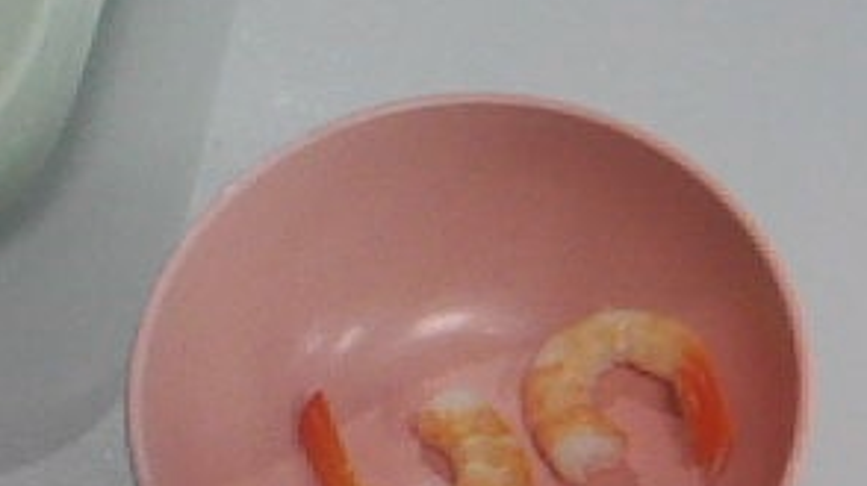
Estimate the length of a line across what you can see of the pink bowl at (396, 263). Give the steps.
Real span ≈ 13.1 cm
Edge pixels: (128, 400), (803, 400)
Apparent span = 803 - 128 = 675 px
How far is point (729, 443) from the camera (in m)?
0.32
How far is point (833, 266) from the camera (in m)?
0.36
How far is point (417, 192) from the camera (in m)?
0.32
